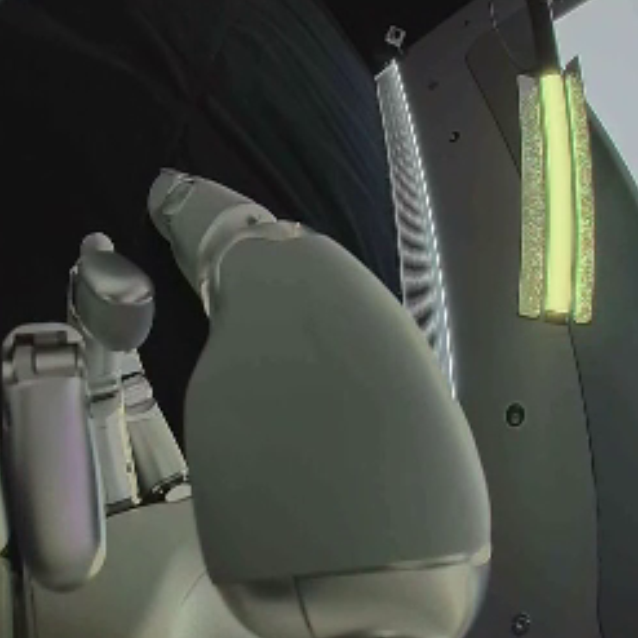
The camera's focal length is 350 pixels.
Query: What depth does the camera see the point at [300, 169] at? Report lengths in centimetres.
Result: 138.3 centimetres
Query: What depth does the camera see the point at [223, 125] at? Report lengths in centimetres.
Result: 100.4 centimetres
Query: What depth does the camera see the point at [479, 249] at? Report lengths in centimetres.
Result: 189.4 centimetres
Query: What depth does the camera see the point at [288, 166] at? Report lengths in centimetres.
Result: 130.5 centimetres
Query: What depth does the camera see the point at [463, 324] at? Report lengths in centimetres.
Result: 182.8 centimetres
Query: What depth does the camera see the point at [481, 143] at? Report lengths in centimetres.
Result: 204.9 centimetres
